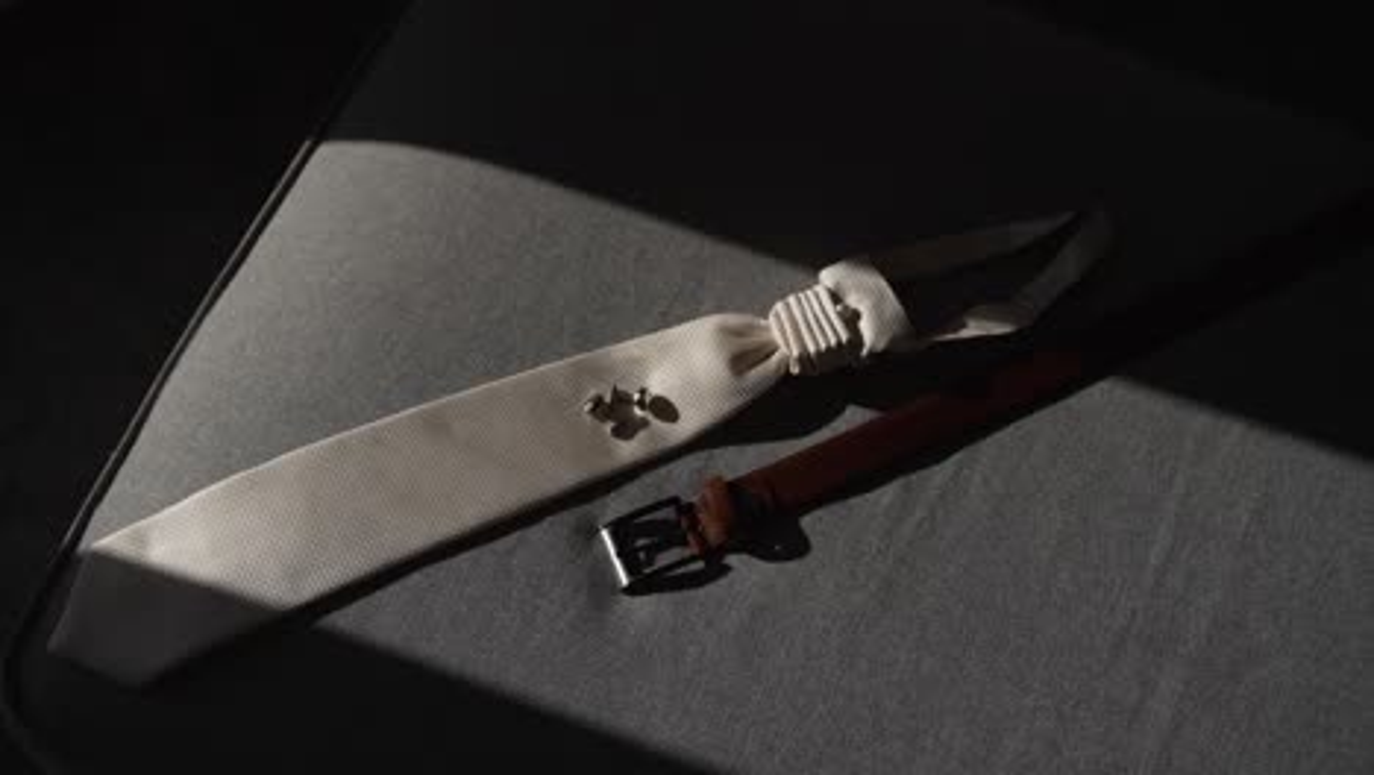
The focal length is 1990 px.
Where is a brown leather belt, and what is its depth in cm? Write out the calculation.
Position in the image: (826, 471)
Edge pixels: (615, 565), (1078, 359)
Span in the image = sqrt((1078 - 615)**2 + (565 - 359)**2) = 507 px
Actual span ~ 27.2 cm
Distance from the camera = focal length * actual span / span in the image = 1990 * 27.2 / 507 = 106.8 cm
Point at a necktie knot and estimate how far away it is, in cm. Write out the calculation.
Position in the image: (817, 333)
Edge pixels: (776, 303), (861, 359)
Span in the image = sqrt((861 - 776)**2 + (359 - 303)**2) = 102 px
Actual span ~ 5.5 cm
Distance from the camera = focal length * actual span / span in the image = 1990 * 5.5 / 102 = 107.3 cm
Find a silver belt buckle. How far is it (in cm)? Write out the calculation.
Position in the image: (650, 544)
Edge pixels: (618, 570), (691, 506)
Span in the image = sqrt((691 - 618)**2 + (570 - 506)**2) = 97 px
Actual span ~ 5.2 cm
Distance from the camera = focal length * actual span / span in the image = 1990 * 5.2 / 97 = 106.7 cm
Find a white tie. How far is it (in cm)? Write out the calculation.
Position in the image: (491, 453)
Edge pixels: (51, 647), (1099, 215)
Span in the image = sqrt((1099 - 51)**2 + (647 - 215)**2) = 1134 px
Actual span ~ 60.3 cm
Distance from the camera = focal length * actual span / span in the image = 1990 * 60.3 / 1134 = 105.8 cm
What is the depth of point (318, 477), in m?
1.05
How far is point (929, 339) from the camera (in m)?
1.09
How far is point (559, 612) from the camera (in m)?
1.04
